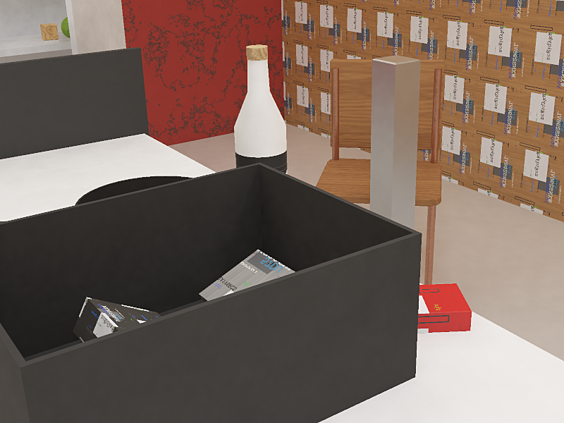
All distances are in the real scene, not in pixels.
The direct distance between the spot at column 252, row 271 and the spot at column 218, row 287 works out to 4.6 cm.
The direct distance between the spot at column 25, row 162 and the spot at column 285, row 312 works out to 108.1 cm.
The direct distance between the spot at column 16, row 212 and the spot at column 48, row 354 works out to 81.5 cm.
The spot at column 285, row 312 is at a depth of 67.2 cm.
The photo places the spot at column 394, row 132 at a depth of 214.4 cm.
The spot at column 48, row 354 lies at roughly 55.4 cm from the camera.
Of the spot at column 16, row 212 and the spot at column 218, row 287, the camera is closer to the spot at column 218, row 287.
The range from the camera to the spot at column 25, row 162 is 158.2 cm.
